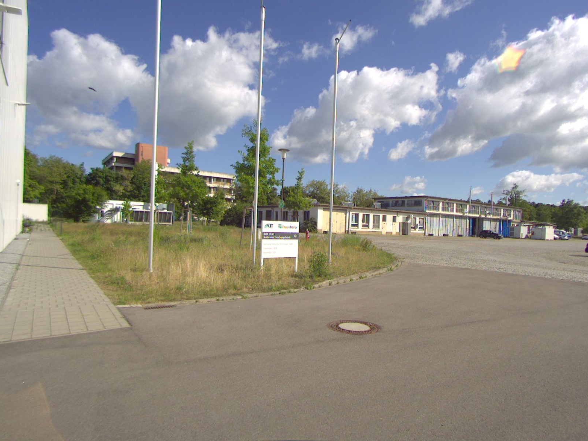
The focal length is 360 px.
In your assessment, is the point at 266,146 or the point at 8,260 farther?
the point at 266,146

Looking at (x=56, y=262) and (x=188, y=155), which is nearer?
(x=56, y=262)

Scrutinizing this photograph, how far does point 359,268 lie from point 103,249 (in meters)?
8.52

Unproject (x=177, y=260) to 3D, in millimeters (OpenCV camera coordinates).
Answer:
(-3511, 1158, 10934)

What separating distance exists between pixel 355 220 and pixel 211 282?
51922 millimetres

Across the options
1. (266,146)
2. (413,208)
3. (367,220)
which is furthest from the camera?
(413,208)

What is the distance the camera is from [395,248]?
25.2m

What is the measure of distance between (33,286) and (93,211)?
168 ft

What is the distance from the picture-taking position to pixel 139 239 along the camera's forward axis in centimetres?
1487

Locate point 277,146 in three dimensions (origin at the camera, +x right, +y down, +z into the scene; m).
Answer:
(-0.91, -3.98, 20.16)

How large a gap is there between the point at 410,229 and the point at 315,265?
60.3m

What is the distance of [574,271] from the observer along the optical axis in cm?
1359

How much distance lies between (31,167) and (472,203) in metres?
92.8

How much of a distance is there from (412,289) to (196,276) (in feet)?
16.8

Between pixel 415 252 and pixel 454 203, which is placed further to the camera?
pixel 454 203

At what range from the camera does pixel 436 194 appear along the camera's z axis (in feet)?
234

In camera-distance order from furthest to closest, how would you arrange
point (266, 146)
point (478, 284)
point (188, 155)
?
point (188, 155), point (266, 146), point (478, 284)

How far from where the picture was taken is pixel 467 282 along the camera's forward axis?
9.77 metres

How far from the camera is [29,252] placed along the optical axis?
41.5 feet

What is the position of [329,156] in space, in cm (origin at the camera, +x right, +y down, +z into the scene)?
(135, -229, 1357)

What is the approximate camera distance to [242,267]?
928cm

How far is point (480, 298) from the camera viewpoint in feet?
24.2

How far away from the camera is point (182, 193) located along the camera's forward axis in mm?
23063
